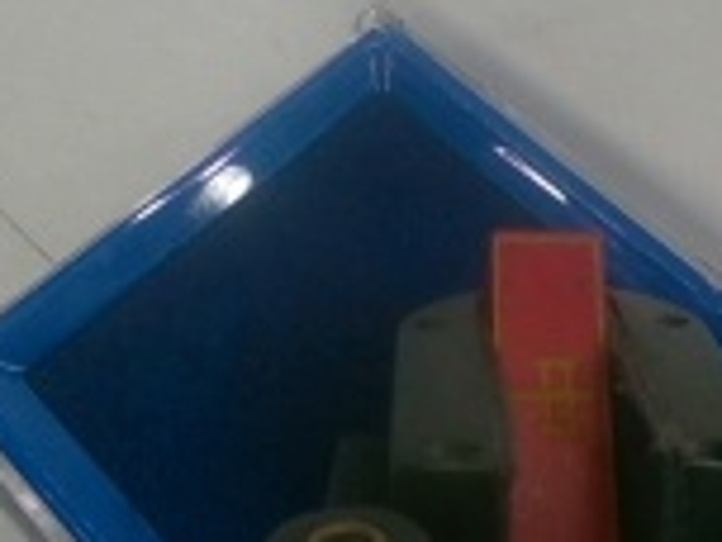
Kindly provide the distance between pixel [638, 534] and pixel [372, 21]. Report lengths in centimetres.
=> 12.4
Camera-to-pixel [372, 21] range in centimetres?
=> 18.4
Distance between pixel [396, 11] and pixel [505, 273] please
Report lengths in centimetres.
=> 9.3
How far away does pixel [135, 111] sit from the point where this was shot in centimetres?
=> 17.8
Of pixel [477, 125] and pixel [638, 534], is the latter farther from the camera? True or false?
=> false
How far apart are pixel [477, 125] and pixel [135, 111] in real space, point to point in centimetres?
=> 6.2
